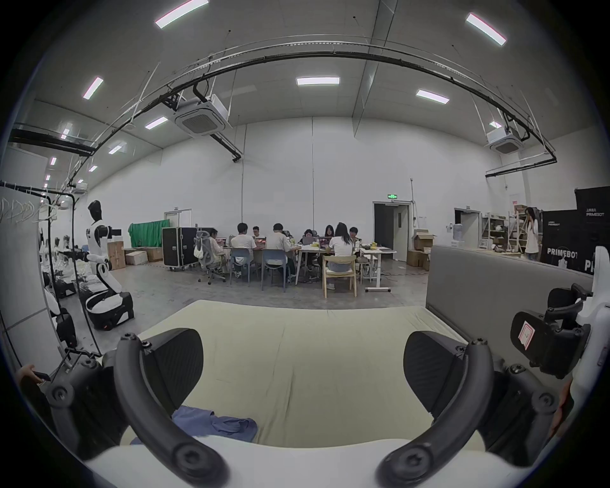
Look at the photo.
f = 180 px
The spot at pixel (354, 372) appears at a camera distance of 0.65 meters.
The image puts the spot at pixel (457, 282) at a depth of 0.85 meters.
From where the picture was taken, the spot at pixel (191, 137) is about 6.20 meters away.
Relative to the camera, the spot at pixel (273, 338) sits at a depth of 0.95 meters.
